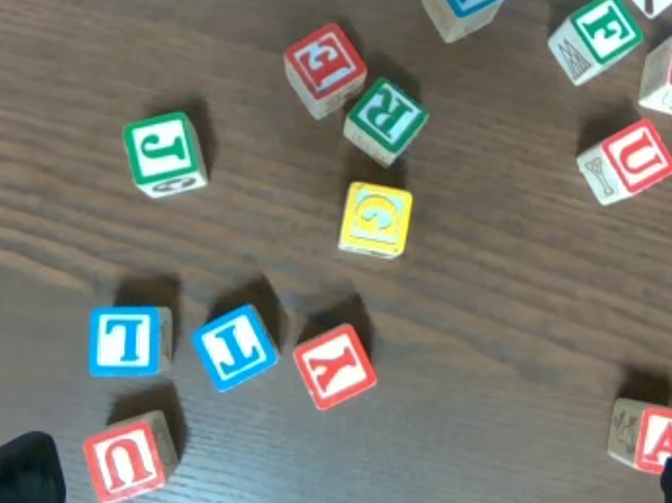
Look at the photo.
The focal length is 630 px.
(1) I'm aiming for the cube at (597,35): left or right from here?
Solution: right
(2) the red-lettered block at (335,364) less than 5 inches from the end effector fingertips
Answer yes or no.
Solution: no
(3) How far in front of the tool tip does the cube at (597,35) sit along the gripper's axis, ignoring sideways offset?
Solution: approx. 10.0 inches
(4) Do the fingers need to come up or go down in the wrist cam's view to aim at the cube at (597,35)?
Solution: up
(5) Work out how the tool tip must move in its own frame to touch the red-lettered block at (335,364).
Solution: left: 0.4 inches, down: 4.0 inches, forward: 6.4 inches
